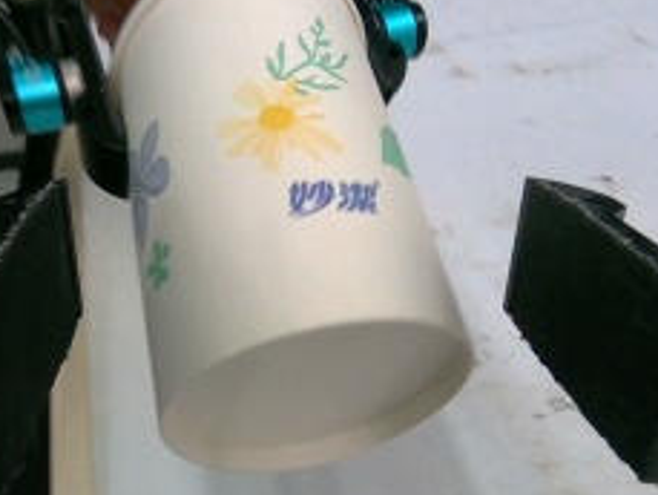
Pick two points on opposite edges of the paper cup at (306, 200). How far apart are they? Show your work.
Physical size ≈ 4.8 cm
Opposite edges: (136, 227), (412, 185)
Size in the image = √((412 − 136)² + (227 − 185)²) = 279 px
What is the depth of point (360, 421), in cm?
10.1
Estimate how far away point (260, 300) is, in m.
0.09
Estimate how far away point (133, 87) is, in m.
0.12
